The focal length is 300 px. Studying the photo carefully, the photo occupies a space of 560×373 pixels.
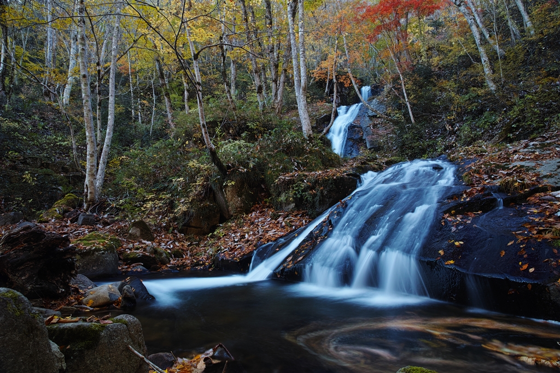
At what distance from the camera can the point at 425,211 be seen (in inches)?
243

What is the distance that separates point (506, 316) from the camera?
3.78 meters

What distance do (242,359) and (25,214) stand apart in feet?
39.2

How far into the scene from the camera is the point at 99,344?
233cm

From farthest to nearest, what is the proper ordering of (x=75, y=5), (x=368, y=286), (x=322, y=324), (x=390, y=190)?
1. (x=75, y=5)
2. (x=390, y=190)
3. (x=368, y=286)
4. (x=322, y=324)

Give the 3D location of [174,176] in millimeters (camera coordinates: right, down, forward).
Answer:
(-4051, -379, 11547)

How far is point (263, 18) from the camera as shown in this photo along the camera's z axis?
1617 centimetres

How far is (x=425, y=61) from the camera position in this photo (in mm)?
20141

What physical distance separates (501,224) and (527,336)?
2.08m

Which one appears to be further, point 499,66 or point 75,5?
point 499,66

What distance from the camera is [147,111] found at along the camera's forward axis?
23.3 metres

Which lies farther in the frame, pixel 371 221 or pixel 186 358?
pixel 371 221

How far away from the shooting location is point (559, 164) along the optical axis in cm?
598

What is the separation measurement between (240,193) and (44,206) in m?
8.18

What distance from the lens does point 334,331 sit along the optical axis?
3785 mm

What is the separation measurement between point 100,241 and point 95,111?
52.6ft

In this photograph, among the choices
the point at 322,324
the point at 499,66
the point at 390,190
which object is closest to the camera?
the point at 322,324

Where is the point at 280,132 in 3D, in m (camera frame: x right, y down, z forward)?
(0.03, -1.99, 11.13)

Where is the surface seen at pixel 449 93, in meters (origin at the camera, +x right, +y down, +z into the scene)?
(8.72, -4.79, 15.45)

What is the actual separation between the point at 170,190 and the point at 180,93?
16.1 m

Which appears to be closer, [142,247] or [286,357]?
[286,357]

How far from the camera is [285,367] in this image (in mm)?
2934

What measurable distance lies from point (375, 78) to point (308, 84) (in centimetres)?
616
